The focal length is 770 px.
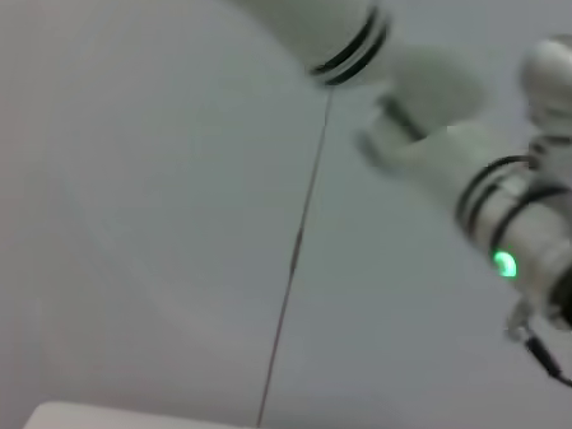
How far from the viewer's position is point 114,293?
0.761 meters

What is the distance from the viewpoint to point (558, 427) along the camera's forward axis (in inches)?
31.32

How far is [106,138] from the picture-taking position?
74.9 centimetres

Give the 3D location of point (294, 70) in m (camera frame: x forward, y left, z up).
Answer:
(0.747, -0.009, 0.140)

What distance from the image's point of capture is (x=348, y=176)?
764 millimetres

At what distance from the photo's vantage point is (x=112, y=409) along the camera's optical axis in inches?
29.16

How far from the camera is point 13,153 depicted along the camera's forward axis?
2.445ft

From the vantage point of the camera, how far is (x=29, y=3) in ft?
2.411

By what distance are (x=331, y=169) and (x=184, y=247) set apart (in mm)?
163

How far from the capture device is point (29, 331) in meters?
0.758

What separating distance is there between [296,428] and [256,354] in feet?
0.279

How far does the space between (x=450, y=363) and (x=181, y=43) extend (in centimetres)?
41.7

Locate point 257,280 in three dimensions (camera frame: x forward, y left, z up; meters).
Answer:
(0.769, 0.028, -0.066)

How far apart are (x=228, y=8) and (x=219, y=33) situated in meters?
0.026

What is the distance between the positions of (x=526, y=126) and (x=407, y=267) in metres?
0.189

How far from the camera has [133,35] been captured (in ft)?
2.430

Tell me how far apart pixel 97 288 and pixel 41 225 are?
0.259ft

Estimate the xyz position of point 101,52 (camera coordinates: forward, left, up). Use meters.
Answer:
(0.741, 0.174, 0.153)
